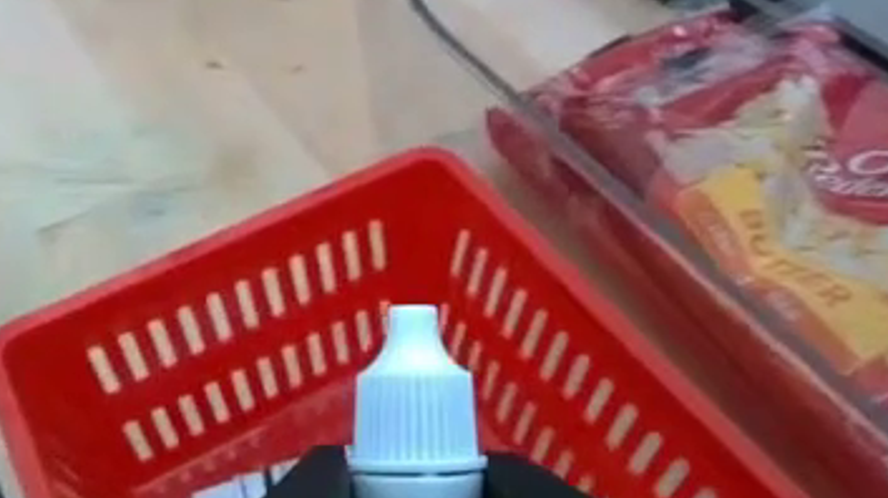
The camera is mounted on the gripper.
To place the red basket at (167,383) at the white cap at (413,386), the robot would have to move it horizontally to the right in the image.
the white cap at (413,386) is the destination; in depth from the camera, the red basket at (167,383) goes closer
